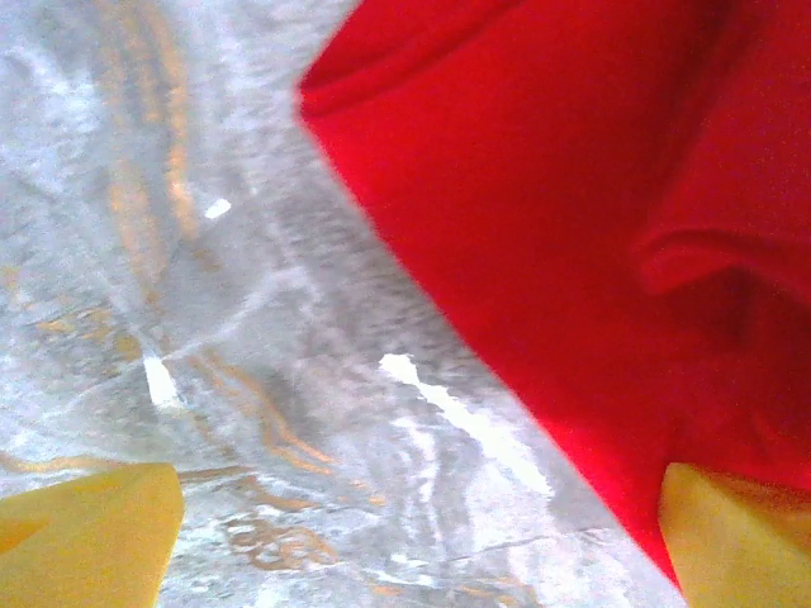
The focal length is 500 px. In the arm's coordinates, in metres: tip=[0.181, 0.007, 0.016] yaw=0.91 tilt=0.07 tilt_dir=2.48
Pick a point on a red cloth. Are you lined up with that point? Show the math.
Red cloth: at (584, 171)
Going straight down, the gripper lands at: (418, 467)
Error right in the picture ≈ 0.025 m
Error up in the picture ≈ 0.057 m
Picture right, in the arm's axes = (cos(yaw), sin(yaw)) = (cos(0.91), sin(0.91)) = (0.614, 0.790)
Picture up, in the arm's axes = (-sin(yaw), cos(yaw)) = (-0.790, 0.614)
Move = error right · picture right + error up · picture up = 0.025 · (0.614, 0.790) + 0.057 · (-0.790, 0.614) = (-0.030, 0.055) m
Goal = tip + move = (0.181, 0.007) + (-0.030, 0.055) = (0.151, 0.062) m
Length of the move = √((-0.030)² + 0.055²) = 0.063 m
Lined up (within 0.02 m)? 0.063 ≥ 0.02, so no
